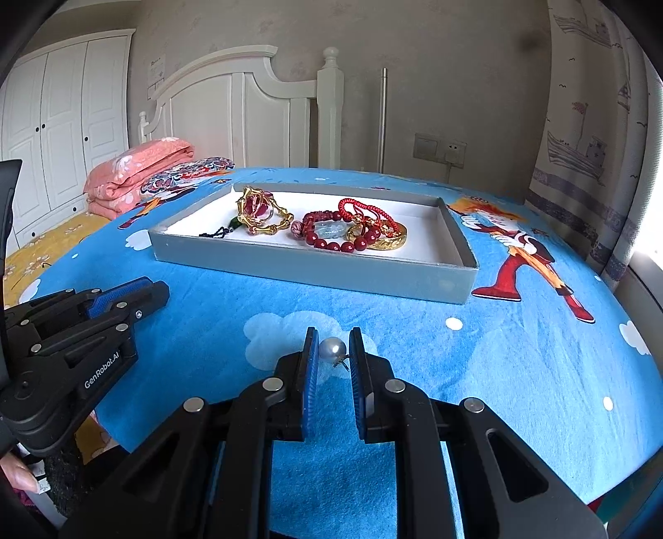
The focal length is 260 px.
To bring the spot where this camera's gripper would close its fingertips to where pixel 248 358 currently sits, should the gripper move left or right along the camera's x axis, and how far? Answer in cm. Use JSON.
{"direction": "left", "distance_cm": 5.0}

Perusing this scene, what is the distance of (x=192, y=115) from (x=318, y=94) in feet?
2.567

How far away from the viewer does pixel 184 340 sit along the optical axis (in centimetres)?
14.2

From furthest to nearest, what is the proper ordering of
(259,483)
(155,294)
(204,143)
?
(204,143) → (155,294) → (259,483)

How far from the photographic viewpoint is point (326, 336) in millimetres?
153

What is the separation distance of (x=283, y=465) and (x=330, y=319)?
9.7cm

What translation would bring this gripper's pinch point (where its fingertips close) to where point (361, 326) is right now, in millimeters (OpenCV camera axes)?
(17, -3, 31)

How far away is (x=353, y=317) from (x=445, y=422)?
10.8 cm

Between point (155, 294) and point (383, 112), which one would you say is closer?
point (155, 294)

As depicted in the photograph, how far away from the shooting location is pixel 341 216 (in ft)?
0.783

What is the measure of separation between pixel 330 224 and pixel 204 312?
0.149 metres

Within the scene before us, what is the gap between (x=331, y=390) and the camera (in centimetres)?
12.1

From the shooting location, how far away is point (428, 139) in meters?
0.729

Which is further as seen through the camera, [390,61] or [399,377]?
[390,61]

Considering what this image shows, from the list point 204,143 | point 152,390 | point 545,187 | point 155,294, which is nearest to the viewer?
point 152,390

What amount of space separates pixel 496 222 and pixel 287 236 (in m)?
0.313

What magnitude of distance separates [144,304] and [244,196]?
0.175 metres

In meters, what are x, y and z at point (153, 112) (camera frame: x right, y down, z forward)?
(-1.238, -1.110, 1.166)

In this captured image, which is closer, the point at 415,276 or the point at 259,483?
the point at 259,483

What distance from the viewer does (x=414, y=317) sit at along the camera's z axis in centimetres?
16.7

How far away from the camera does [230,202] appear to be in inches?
12.97

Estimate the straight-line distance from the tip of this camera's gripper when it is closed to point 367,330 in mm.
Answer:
35

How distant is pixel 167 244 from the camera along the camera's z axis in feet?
0.670

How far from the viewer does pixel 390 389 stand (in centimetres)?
7.2

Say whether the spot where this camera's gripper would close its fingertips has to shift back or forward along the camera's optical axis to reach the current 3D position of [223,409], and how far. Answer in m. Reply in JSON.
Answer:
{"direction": "back", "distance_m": 0.060}

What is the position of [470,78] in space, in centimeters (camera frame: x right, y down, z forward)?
(43.9, -63.1, 55.1)

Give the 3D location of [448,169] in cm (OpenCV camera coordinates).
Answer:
(38.8, -35.2, 75.0)
